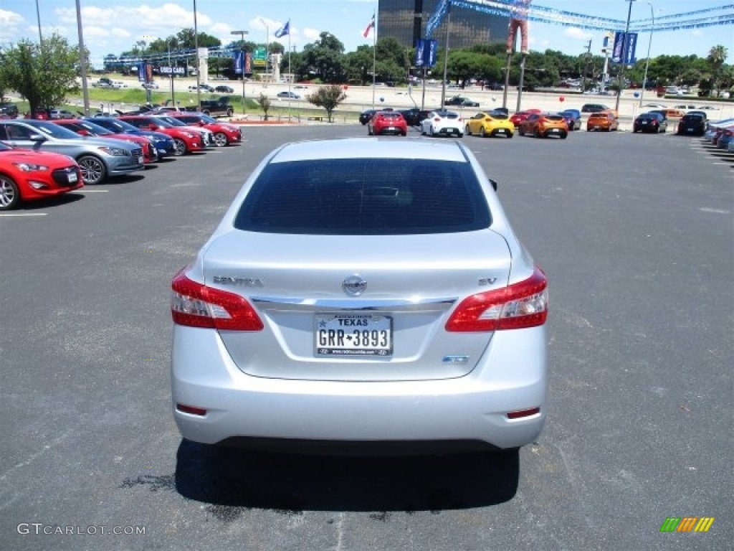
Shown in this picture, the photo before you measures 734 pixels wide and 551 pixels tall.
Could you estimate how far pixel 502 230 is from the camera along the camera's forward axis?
10.5ft

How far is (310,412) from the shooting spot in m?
2.77

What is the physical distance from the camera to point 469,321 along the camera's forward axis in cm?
278

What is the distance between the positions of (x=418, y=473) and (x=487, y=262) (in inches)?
52.9

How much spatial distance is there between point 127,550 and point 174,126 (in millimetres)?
23787

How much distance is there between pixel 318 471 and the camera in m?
3.49

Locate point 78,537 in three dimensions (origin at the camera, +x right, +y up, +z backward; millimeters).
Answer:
(-1337, -1211, -2945)

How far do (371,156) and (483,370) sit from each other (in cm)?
170

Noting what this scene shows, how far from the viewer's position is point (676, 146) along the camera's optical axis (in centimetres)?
3312

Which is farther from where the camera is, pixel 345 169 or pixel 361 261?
pixel 345 169

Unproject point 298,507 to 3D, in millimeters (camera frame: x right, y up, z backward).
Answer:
(-342, -1159, -3176)

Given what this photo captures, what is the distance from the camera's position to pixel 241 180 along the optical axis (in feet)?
54.3

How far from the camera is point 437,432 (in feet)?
9.08

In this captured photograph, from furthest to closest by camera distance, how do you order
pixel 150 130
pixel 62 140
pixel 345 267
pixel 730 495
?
pixel 150 130 → pixel 62 140 → pixel 730 495 → pixel 345 267

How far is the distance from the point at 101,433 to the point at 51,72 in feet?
118

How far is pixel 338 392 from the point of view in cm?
277

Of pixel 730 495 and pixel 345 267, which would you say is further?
pixel 730 495

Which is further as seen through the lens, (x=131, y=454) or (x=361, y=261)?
(x=131, y=454)

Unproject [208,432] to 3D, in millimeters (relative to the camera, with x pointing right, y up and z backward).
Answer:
(-722, -719, -2904)

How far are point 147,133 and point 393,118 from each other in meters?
18.4

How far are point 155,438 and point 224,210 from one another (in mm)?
8293

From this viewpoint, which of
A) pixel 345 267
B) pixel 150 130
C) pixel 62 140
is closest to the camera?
pixel 345 267

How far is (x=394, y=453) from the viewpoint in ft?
9.29
